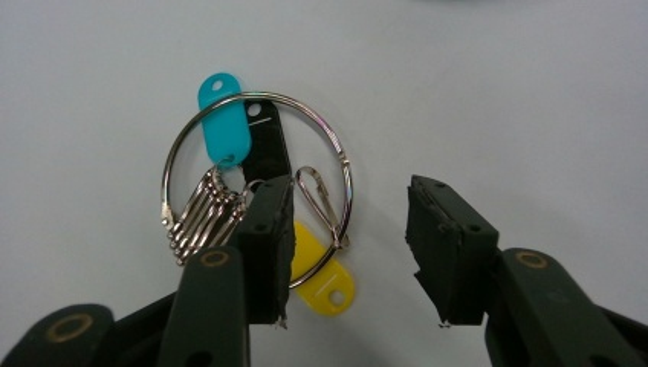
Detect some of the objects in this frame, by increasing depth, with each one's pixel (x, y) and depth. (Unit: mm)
- yellow plastic key tag: [330, 291]; 141 mm
- silver metal clip: [326, 213]; 146 mm
- black plastic key tag: [268, 158]; 150 mm
- blue plastic key tag: [226, 132]; 152 mm

